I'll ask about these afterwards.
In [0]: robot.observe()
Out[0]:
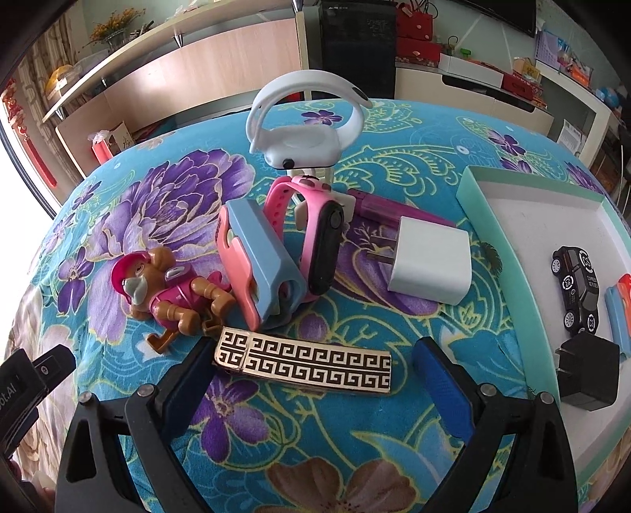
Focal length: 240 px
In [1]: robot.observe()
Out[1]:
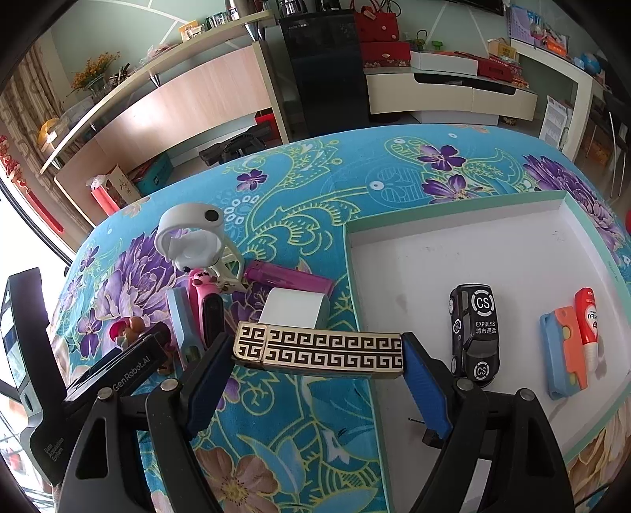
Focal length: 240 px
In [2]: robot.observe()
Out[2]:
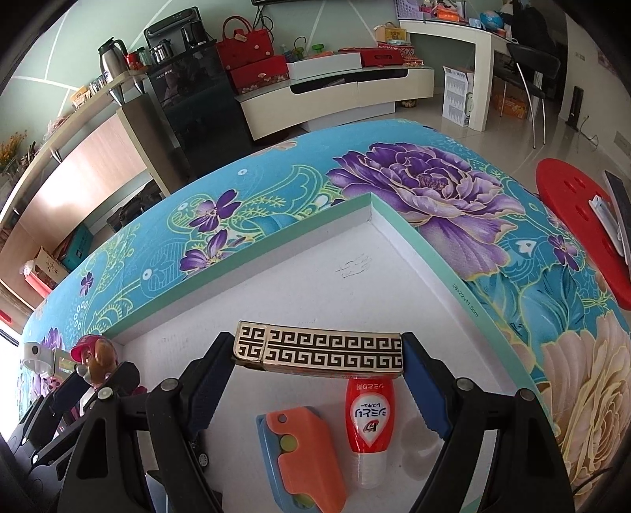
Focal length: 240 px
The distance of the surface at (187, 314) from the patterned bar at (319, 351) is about 15 cm.
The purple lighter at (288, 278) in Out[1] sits 20 cm from the camera.
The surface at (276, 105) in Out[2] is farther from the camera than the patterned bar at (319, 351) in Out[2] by 89 cm.
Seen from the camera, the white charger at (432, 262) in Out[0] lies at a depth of 11 cm.
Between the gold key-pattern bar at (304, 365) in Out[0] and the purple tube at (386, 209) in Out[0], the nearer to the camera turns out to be the gold key-pattern bar.
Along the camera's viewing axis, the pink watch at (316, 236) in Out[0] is 11 cm out.
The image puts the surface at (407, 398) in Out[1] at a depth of 13 cm.
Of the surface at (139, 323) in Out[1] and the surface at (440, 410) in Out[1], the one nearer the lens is the surface at (440, 410) in Out[1].
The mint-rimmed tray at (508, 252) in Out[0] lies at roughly 10 cm from the camera.
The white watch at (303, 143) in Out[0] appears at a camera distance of 11 cm.
